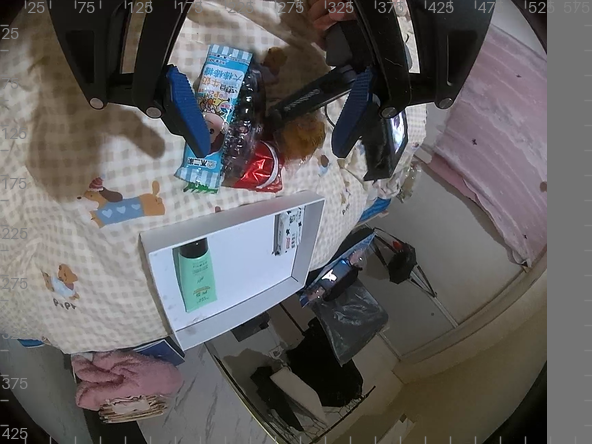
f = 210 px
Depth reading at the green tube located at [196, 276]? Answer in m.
0.226

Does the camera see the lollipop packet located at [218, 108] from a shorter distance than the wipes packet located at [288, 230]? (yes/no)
Yes.

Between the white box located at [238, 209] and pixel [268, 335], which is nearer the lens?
white box located at [238, 209]

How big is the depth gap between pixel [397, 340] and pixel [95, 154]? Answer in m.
1.464

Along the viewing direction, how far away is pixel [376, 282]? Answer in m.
1.719

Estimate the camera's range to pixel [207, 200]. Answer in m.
0.226

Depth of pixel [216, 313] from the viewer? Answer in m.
0.315

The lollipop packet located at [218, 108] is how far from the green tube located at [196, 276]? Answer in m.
0.181

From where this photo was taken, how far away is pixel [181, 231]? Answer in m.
0.193

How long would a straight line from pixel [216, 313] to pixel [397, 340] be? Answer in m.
2.214

